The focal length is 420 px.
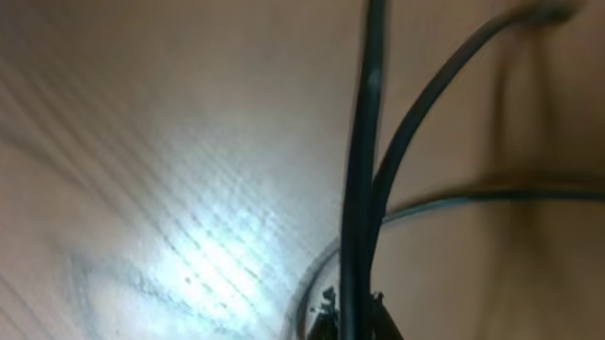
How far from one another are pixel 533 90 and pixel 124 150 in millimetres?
185

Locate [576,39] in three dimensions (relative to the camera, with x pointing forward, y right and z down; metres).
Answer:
(0.160, 0.109, -0.052)

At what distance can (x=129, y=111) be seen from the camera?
0.679 ft

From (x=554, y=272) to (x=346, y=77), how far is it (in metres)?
0.12

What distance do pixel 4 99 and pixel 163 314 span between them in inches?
5.19

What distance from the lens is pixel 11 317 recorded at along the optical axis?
232 mm

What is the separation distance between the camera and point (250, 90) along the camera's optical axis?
193mm

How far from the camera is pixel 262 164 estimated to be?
0.19m

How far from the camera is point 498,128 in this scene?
169 millimetres

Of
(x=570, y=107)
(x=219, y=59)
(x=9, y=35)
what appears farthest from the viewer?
(x=9, y=35)

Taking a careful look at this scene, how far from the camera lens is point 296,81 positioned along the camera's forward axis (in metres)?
0.19

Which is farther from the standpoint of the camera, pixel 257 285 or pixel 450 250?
pixel 257 285

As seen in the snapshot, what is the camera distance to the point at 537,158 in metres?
0.17

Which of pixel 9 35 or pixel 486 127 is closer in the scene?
pixel 486 127

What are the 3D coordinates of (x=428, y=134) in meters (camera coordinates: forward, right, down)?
(0.176, 0.053, -0.015)

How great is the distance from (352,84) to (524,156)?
7.8cm

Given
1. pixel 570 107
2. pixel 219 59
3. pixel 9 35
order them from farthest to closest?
pixel 9 35, pixel 219 59, pixel 570 107

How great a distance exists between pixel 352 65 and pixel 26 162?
0.17 meters

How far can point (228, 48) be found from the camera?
0.19m

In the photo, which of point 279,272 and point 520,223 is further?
point 279,272

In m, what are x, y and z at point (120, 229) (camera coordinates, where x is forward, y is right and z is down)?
(0.213, -0.088, 0.029)

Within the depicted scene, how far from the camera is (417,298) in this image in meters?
0.18

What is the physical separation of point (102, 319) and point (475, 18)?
22.5 centimetres
